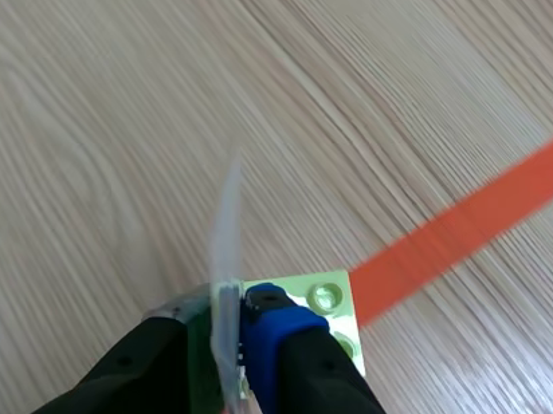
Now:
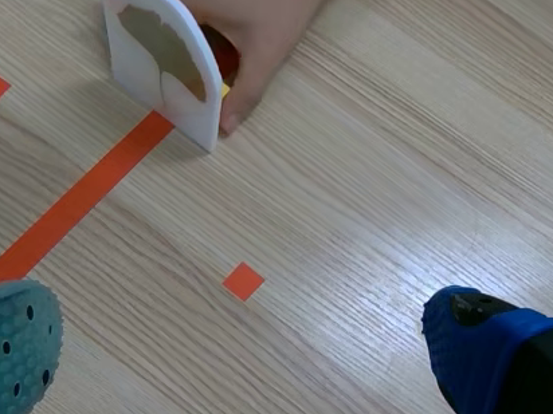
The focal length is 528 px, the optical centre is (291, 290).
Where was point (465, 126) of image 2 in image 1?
out of view
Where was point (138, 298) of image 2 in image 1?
out of view
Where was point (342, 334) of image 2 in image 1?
out of view
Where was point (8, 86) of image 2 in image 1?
out of view
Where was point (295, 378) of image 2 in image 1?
out of view
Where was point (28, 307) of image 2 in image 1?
on the gripper
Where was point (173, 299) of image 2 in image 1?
out of view
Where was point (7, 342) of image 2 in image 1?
on the gripper
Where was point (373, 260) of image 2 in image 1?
out of view
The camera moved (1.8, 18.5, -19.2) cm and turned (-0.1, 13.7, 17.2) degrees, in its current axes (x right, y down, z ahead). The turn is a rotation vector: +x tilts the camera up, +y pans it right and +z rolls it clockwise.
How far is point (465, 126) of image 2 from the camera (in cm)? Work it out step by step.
Same point in image 1: out of view, so can't triangulate
Depth by eye: about 40.0 cm
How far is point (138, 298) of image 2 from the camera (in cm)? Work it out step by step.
Same point in image 1: out of view, so can't triangulate
Depth by eye: about 33.0 cm
